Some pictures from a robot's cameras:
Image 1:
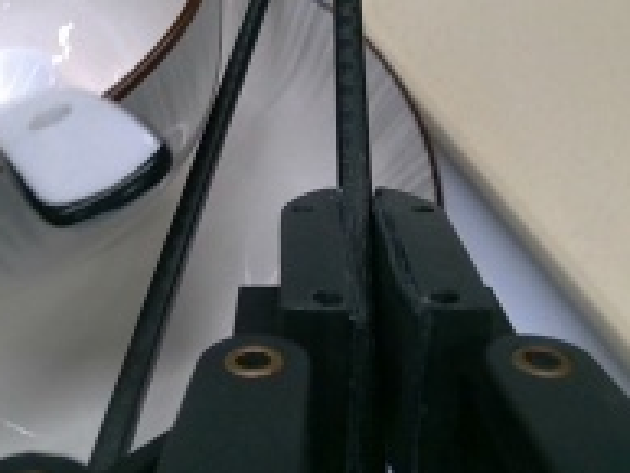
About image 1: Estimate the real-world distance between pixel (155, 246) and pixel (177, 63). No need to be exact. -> 63 mm.
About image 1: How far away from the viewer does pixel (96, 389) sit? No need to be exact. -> 156 mm.
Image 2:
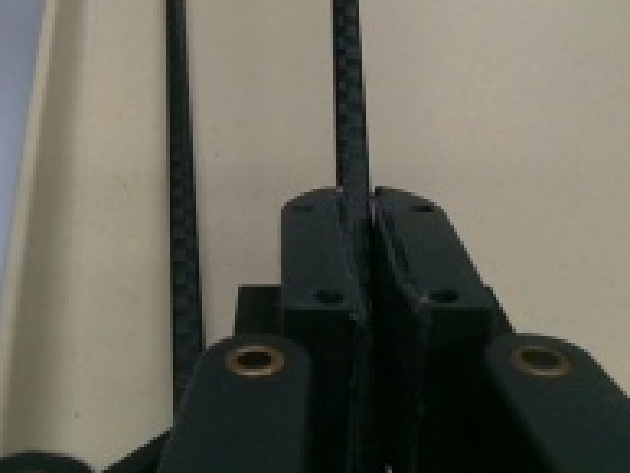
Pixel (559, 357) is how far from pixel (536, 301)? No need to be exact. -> 66 mm.
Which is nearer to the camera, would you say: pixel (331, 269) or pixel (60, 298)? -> Pixel (331, 269).
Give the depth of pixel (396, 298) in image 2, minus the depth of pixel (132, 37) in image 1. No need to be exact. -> -91 mm.
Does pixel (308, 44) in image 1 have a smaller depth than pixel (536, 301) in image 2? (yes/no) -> No.
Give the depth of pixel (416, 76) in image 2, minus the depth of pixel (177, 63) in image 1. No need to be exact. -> 52 mm.
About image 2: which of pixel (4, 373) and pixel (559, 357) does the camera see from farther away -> Pixel (4, 373).
